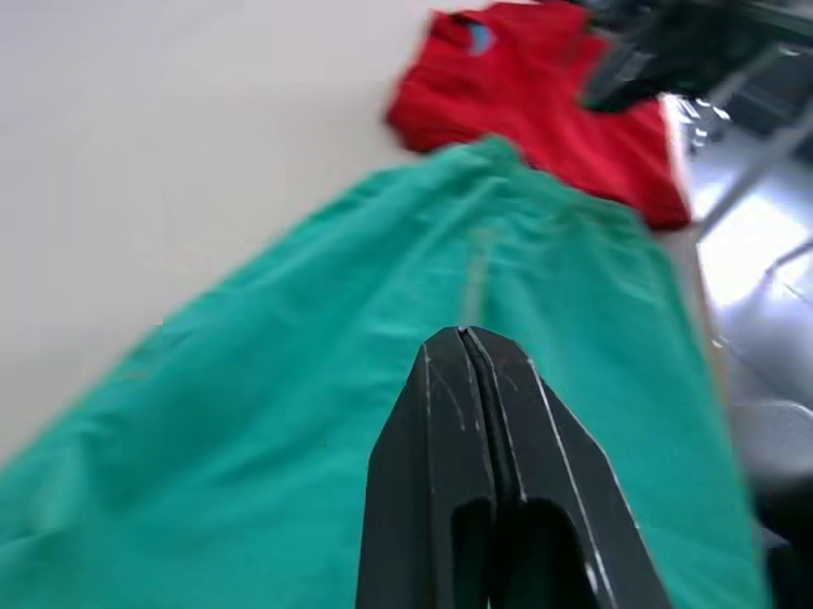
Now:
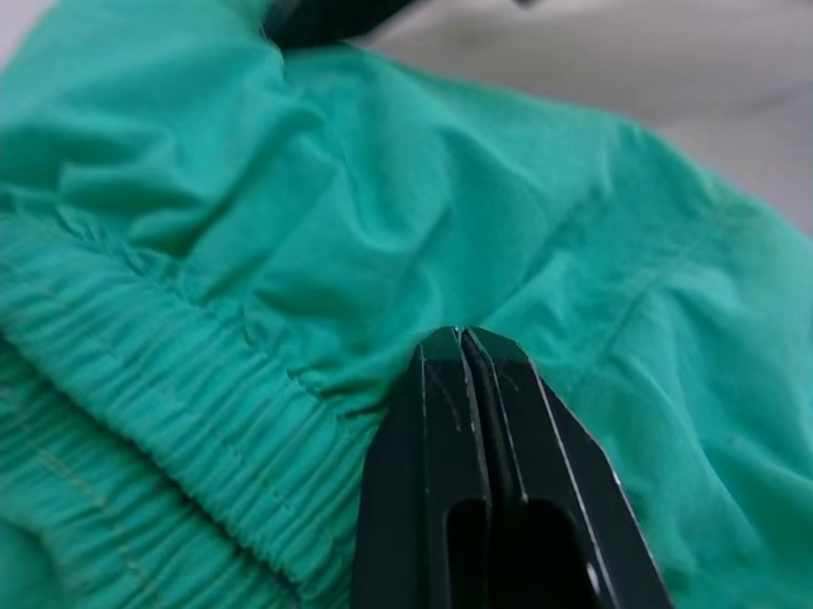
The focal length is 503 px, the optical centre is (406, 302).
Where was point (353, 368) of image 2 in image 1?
out of view
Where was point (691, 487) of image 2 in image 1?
out of view
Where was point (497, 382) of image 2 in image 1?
on the gripper
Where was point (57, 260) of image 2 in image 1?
out of view
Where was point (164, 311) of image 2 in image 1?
out of view
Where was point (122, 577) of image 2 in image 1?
out of view
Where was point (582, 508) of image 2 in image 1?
on the gripper
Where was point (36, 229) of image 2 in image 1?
out of view
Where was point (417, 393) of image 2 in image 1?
on the gripper
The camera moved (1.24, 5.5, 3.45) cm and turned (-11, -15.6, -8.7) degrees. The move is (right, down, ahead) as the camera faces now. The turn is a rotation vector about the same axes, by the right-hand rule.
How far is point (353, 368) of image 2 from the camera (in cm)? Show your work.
In image 1: out of view, so can't triangulate
Depth ≈ 8.6 cm
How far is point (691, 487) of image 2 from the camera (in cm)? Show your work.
In image 1: out of view, so can't triangulate
Depth ≈ 8.2 cm
